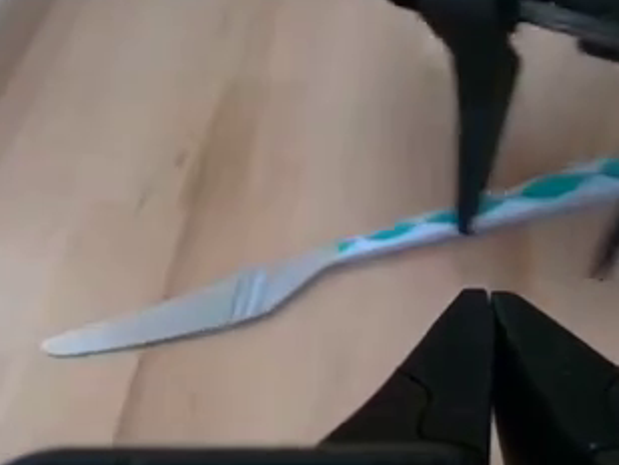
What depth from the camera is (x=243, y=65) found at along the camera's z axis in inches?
12.84

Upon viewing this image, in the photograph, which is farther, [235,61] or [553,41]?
[235,61]

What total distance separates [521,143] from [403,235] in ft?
0.228

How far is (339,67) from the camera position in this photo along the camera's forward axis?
313 millimetres

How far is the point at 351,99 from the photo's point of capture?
30.0 centimetres

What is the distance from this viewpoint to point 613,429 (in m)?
0.058

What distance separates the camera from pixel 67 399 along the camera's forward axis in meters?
0.245

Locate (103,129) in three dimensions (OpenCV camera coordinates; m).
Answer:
(-0.092, -0.048, 0.318)

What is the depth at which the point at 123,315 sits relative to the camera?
0.850ft

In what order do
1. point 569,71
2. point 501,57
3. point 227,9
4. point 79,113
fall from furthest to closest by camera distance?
point 227,9 → point 79,113 → point 569,71 → point 501,57

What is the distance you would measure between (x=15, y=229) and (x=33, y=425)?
8.9cm

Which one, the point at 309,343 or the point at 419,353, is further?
the point at 309,343

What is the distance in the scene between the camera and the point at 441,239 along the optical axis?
0.249 m

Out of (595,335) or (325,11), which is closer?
(595,335)

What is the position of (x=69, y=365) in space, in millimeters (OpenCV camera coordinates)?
(-84, 47, 253)

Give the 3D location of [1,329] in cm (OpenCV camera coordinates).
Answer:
(-11.2, 3.6, 26.7)

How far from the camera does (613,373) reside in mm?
70

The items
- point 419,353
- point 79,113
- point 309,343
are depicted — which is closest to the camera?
point 419,353

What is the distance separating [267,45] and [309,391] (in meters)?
0.182

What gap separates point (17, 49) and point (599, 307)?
12.38 inches

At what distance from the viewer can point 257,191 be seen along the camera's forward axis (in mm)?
280

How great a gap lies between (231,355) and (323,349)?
33 mm

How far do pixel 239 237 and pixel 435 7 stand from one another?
11.9 centimetres
